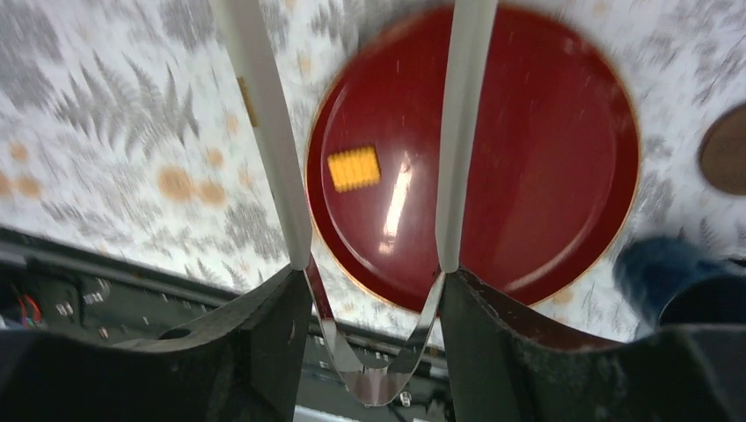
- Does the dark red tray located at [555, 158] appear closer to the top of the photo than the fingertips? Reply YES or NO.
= YES
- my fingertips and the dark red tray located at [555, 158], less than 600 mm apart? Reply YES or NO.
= YES
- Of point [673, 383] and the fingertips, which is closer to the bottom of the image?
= point [673, 383]
